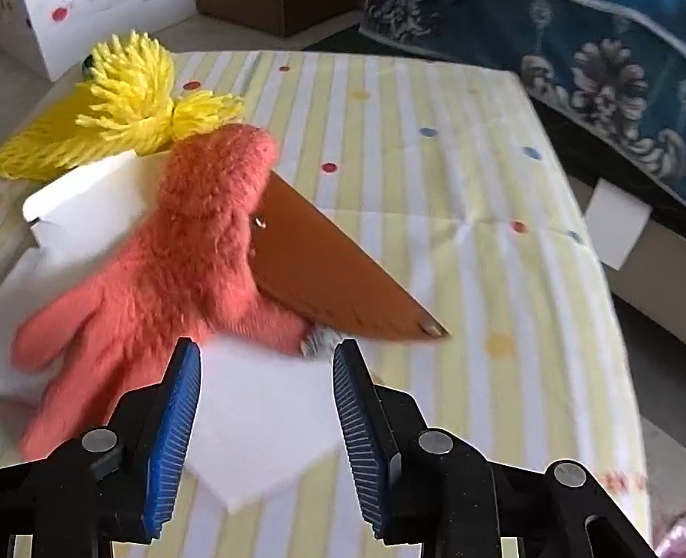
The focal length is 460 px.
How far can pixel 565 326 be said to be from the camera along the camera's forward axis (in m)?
0.219

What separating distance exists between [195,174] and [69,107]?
0.140 metres

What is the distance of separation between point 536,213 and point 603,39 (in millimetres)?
267

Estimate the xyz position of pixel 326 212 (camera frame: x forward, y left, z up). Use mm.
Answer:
(255, 9, 37)

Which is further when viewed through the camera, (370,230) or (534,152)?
(534,152)

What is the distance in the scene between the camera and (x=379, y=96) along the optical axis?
0.336m

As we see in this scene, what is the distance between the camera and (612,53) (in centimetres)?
37.2

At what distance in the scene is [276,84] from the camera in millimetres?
341

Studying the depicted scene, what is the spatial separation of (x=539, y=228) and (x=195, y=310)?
198 millimetres

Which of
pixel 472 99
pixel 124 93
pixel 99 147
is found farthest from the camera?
pixel 472 99

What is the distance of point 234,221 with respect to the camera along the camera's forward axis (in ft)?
0.641

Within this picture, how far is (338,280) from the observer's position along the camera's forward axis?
203 mm

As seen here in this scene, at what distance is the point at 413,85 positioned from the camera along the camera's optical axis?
351 millimetres

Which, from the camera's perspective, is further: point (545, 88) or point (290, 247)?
point (545, 88)

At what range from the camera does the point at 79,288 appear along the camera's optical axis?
0.166 m

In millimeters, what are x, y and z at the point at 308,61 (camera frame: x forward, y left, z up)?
(368, 25, 188)

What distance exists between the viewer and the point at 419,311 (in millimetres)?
200

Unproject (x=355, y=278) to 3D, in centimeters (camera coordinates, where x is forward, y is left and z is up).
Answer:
(20.4, -0.5, 0.0)

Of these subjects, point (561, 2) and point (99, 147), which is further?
point (561, 2)

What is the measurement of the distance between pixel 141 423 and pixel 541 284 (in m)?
0.212

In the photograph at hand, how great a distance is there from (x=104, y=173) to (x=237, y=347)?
5.12 inches

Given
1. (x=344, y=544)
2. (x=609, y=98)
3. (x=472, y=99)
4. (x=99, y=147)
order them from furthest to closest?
(x=609, y=98), (x=472, y=99), (x=99, y=147), (x=344, y=544)
